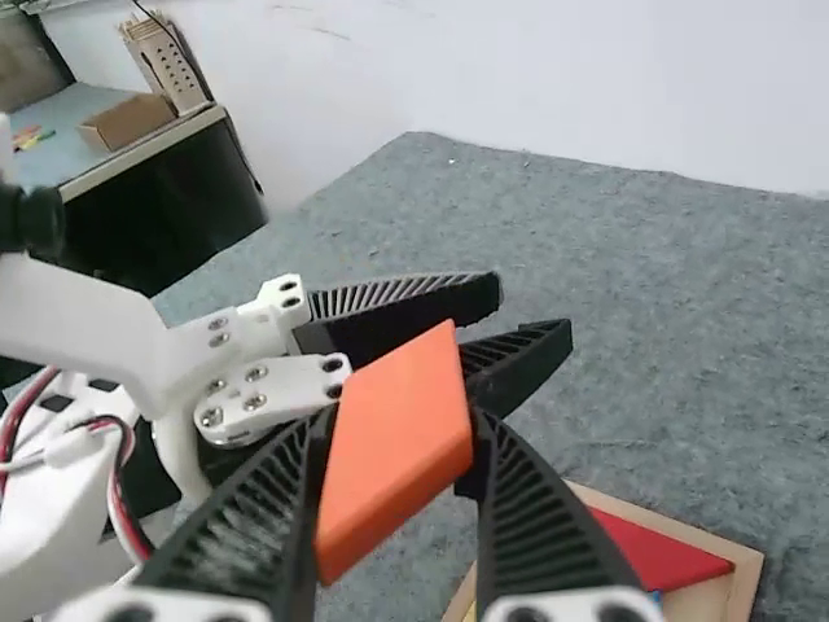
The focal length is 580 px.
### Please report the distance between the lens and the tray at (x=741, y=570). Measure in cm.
29.2 centimetres

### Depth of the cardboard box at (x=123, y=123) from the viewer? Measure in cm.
131.9 centimetres

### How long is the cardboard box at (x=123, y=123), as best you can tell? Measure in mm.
202 millimetres

